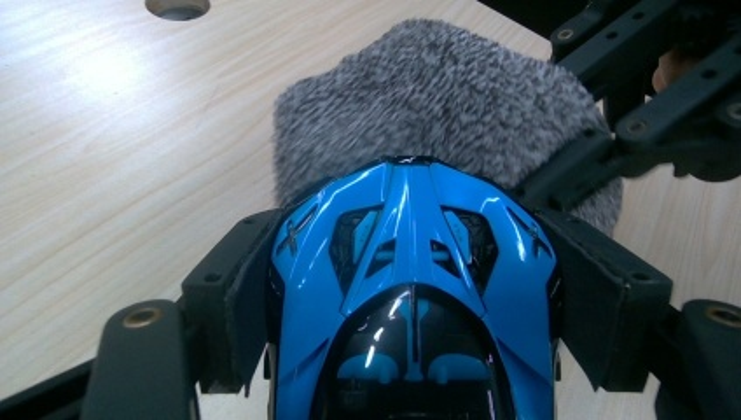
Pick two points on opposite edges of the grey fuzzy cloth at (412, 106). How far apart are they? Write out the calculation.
Physical span ≈ 9.5 cm
Opposite edges: (275, 118), (587, 92)
Apparent span = √((587 - 275)² + (118 - 92)²) = 313 px
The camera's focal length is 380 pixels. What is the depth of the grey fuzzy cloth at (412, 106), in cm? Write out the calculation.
Depth = focal length · physical span / apparent span = 380 · 9.5 / 313 = 11.5 cm
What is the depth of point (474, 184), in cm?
8.2
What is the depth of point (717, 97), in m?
0.102
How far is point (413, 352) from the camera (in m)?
0.068
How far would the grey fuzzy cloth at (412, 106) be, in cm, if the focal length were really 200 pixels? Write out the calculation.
Depth = focal length · physical span / apparent span = 200 · 9.5 / 313 = 6.1 cm
